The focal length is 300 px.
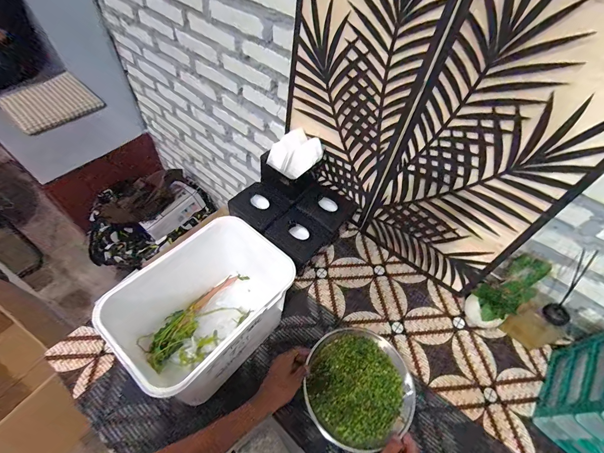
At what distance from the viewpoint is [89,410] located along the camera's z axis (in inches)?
20.84

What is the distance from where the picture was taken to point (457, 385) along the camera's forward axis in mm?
609

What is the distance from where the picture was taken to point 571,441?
53.5 cm

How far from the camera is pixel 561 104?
0.430m

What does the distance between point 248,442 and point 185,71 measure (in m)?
1.123

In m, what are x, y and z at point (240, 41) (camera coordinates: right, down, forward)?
(-0.163, -0.491, 0.788)

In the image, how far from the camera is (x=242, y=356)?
56.3 centimetres

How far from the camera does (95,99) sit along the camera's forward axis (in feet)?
5.090

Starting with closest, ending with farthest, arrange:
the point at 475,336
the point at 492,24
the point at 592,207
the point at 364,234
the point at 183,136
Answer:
the point at 492,24 → the point at 592,207 → the point at 475,336 → the point at 364,234 → the point at 183,136

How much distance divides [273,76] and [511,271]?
736 millimetres

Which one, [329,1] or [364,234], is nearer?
[329,1]

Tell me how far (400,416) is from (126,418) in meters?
0.489

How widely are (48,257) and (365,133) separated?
1.641 meters

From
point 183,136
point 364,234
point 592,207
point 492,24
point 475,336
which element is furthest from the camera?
point 183,136

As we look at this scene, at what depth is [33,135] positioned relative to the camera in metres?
1.627

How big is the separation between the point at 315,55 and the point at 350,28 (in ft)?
0.329

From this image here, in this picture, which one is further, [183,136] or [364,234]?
[183,136]

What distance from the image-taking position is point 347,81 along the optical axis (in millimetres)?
615

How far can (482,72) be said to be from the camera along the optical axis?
47.1cm

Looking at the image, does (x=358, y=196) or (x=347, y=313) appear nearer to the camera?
(x=347, y=313)

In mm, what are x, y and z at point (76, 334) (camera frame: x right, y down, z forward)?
(-452, 218, 598)

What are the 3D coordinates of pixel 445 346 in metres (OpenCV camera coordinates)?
(0.318, 0.266, 0.659)

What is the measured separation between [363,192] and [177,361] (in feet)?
1.810
